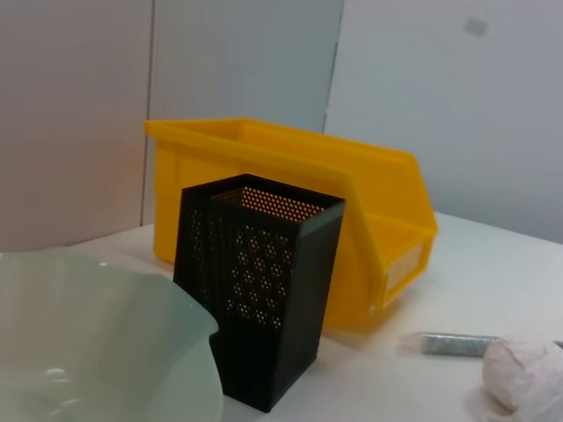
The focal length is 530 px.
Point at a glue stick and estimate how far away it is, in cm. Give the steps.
Location: (457, 344)
Endpoints: (447, 356), (448, 333)
Apparent size = sqrt((448 - 447)^2 + (356 - 333)^2) = 23 px
Real size ≈ 1.6 cm
Depth = focal length * real size / apparent size = 530 * 1.6 / 23 = 36.9 cm
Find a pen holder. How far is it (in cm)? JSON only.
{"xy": [260, 298], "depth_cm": 27.8}
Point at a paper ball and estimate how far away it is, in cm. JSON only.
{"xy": [525, 373], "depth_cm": 31.6}
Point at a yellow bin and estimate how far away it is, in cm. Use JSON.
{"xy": [352, 229], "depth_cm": 35.4}
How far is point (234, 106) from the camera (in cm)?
64.0
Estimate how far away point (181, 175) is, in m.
0.43
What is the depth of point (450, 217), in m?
0.76
